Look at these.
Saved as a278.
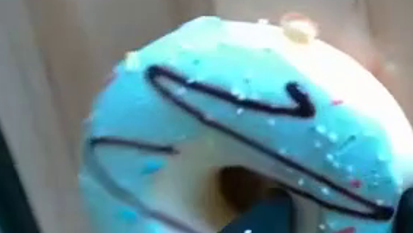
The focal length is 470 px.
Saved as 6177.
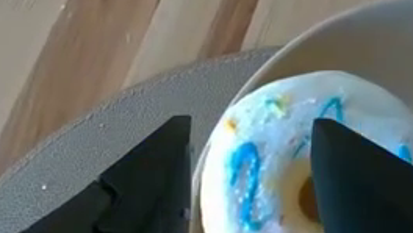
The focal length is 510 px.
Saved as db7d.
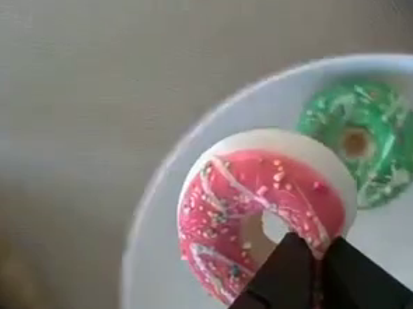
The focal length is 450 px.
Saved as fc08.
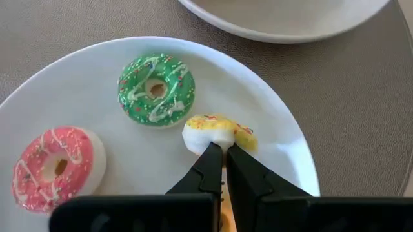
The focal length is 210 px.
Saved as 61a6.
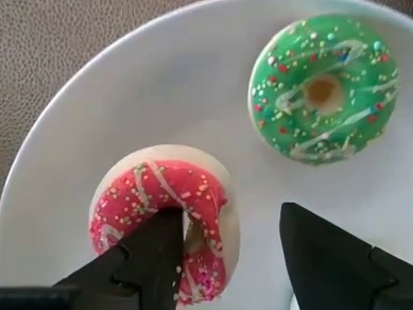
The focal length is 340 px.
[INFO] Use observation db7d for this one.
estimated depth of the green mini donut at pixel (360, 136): 0.16 m
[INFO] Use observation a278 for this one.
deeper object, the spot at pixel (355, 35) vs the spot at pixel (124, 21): the spot at pixel (124, 21)
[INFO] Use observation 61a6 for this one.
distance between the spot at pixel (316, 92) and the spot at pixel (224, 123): 0.03 m
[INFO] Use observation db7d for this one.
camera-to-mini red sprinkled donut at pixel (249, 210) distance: 0.11 m
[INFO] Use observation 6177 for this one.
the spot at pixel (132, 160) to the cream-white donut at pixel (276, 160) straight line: 0.08 m
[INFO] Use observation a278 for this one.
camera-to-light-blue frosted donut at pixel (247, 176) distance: 0.11 m
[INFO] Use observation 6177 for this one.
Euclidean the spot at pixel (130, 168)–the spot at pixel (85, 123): 0.15 m
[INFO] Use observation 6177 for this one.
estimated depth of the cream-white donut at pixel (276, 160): 0.16 m
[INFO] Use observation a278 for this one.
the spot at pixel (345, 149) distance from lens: 0.09 m
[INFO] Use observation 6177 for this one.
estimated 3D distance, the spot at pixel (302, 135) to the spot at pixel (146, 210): 0.10 m
